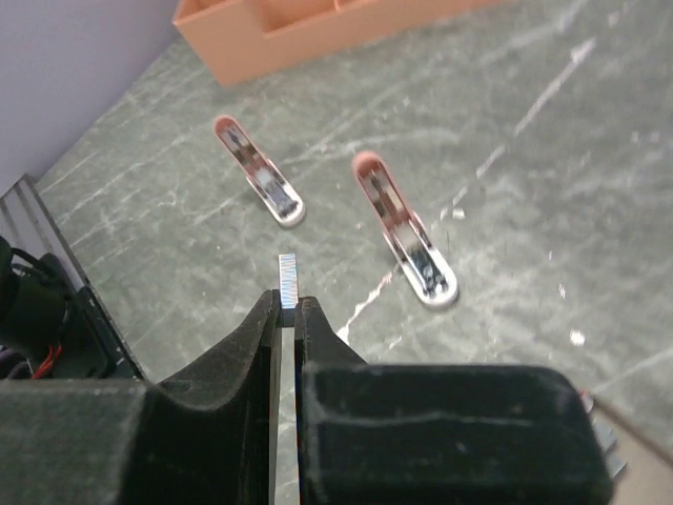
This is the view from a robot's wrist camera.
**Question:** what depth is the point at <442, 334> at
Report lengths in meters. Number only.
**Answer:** 0.295

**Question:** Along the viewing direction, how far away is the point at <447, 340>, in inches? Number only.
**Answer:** 11.5

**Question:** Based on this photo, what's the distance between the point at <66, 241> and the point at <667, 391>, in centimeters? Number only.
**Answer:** 55.2

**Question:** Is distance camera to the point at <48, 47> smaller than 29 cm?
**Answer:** No.

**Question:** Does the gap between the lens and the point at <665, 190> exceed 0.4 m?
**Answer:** No.

